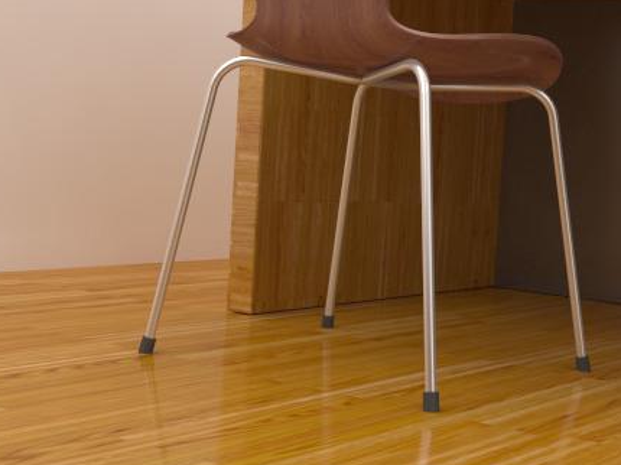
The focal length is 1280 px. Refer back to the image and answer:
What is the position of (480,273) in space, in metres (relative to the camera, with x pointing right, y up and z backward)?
(0.33, -0.08, -2.44)

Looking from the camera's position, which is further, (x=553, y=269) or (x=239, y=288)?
(x=553, y=269)

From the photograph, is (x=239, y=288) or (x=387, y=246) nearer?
(x=239, y=288)

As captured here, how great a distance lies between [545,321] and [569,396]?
62cm

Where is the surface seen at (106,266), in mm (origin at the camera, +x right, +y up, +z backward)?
(-386, -65, -2461)

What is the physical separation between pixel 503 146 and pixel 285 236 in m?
0.67

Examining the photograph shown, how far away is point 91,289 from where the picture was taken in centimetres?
211

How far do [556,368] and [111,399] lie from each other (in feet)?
1.96

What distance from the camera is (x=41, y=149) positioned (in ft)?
7.62

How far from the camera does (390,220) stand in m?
2.18

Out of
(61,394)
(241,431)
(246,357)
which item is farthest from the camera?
(246,357)

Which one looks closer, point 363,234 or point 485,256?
point 363,234

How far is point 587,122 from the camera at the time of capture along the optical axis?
2.35 metres

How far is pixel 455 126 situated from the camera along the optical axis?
7.61ft

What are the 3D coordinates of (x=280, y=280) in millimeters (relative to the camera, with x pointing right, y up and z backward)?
(-44, -74, -1962)

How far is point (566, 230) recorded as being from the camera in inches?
62.2

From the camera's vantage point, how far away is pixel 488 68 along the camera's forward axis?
1.46 meters

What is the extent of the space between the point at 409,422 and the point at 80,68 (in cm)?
133

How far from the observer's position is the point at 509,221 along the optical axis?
2.46 meters

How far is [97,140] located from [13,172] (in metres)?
0.20

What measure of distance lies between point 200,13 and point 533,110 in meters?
0.70

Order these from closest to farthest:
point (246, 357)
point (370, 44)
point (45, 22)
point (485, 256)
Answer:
point (370, 44)
point (246, 357)
point (45, 22)
point (485, 256)

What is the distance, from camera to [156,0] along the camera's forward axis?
251 cm
